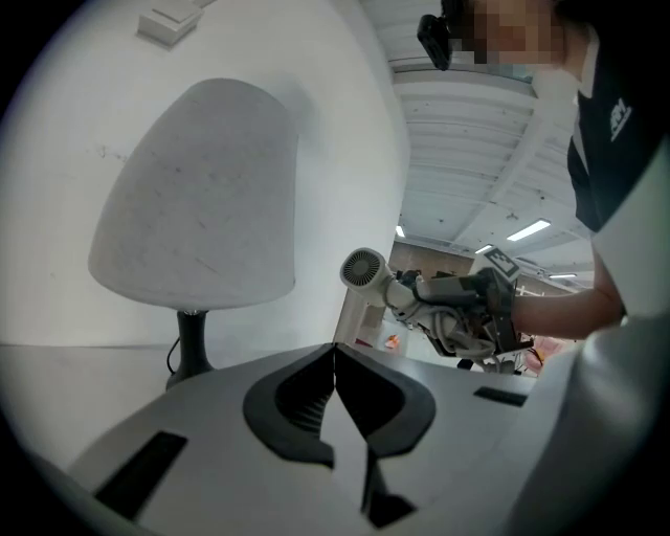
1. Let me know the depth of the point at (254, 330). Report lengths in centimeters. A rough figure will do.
~42 centimetres
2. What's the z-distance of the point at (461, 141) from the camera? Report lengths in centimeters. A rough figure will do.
~121 centimetres
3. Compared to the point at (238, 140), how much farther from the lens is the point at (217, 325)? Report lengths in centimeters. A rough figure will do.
~23 centimetres
